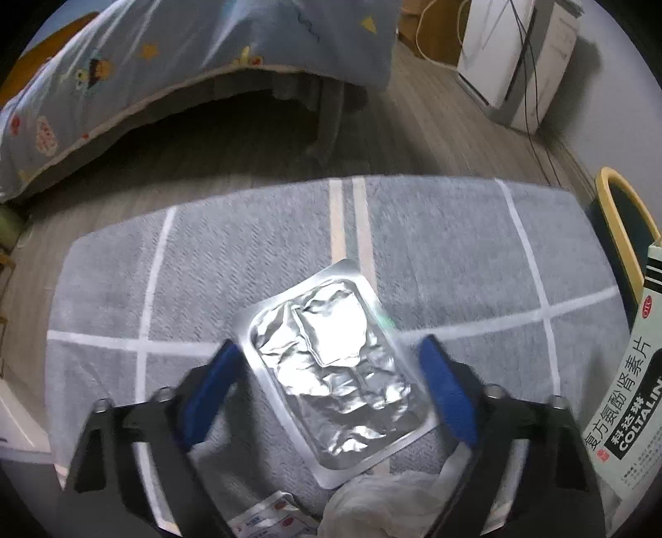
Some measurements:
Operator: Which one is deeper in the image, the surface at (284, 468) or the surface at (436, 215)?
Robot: The surface at (436, 215).
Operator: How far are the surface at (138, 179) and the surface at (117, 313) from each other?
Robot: 602 millimeters.
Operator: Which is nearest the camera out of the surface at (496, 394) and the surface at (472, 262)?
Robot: The surface at (496, 394).
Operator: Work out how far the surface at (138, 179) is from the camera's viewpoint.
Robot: 502 millimeters.
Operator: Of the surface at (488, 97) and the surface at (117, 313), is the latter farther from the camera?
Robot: No.
